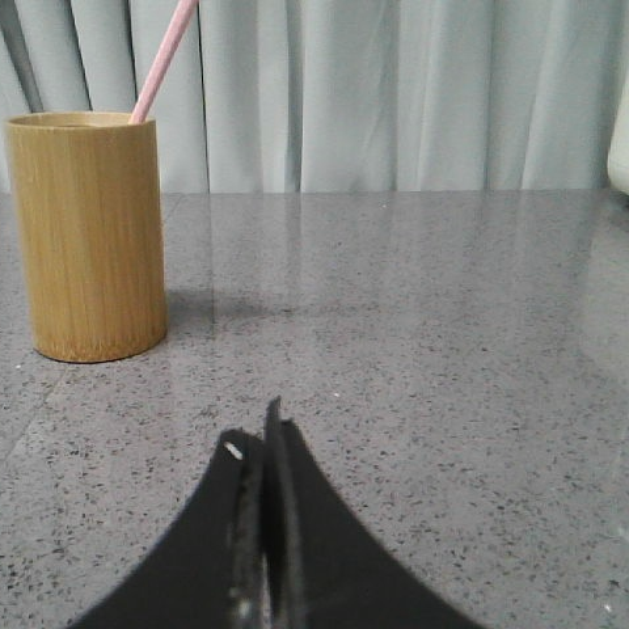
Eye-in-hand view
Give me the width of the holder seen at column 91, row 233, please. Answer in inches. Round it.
3 inches.

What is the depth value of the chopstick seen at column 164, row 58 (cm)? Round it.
33 centimeters.

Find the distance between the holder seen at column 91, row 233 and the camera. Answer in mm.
337 millimeters.

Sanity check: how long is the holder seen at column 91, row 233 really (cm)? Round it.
15 centimeters.

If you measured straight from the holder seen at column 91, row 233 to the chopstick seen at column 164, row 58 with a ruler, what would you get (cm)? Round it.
10 centimeters.

